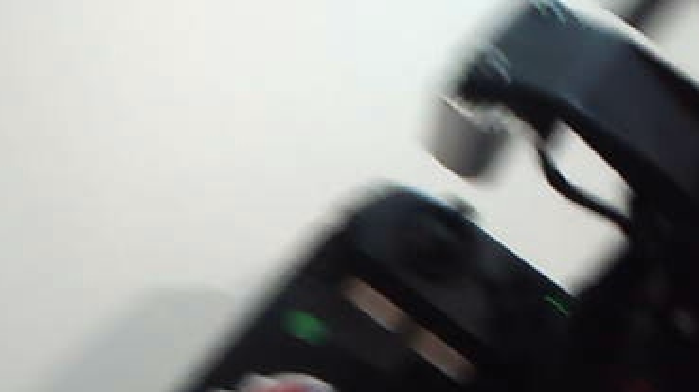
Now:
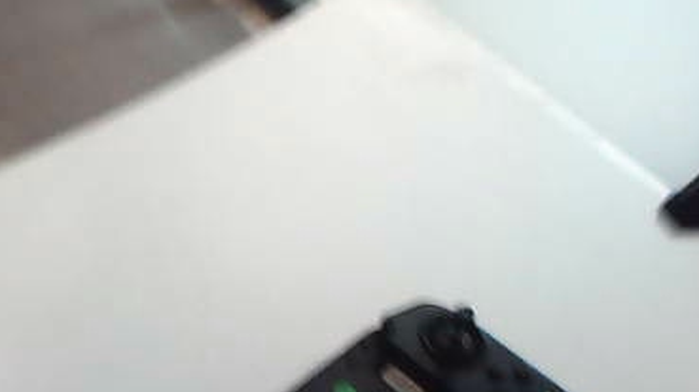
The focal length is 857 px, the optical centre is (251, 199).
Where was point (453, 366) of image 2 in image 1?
[441, 277]
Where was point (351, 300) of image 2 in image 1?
[284, 190]
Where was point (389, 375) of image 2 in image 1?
[355, 293]
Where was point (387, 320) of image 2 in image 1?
[352, 219]
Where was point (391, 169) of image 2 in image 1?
[309, 8]
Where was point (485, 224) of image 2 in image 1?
[430, 72]
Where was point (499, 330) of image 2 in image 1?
[464, 208]
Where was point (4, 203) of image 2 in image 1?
out of view
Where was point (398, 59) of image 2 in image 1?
out of view
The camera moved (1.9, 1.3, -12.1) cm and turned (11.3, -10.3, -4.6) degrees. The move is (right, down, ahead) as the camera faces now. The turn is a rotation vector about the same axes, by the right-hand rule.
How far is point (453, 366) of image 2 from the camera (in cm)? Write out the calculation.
Same point in image 1: (441, 277)
Lens distortion: small
Without the rotation = (441, 277) rotated by (-11.3, 10.3, 4.6) degrees = (609, 487)
Parallax in x = 609 - 453 = 156 px
Pixels from centre = 609 - 251 = 358 px
Depth = (focal length × move right - pixels from centre × move ahead) / parallax = (857 × 1.9 - 358 × (-12.1)) / 156 = (1628.3 - (-4331.8)) / 156 = 5960.1 / 156 = 38.2 cm
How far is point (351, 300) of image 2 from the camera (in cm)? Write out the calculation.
Same point in image 1: (284, 190)
Lens distortion: small
Without the rotation = (284, 190) rotated by (-11.3, 10.3, 4.6) degrees = (437, 372)
Parallax in x = 437 - 351 = 86 px
Pixels from centre = 437 - 251 = 186 px
Depth = (focal length × move right - pixels from centre × move ahead) / parallax = (857 × 1.9 - 186 × (-12.1)) / 86 = (1628.3 - (-2250.6)) / 86 = 3878.9 / 86 = 45.1 cm
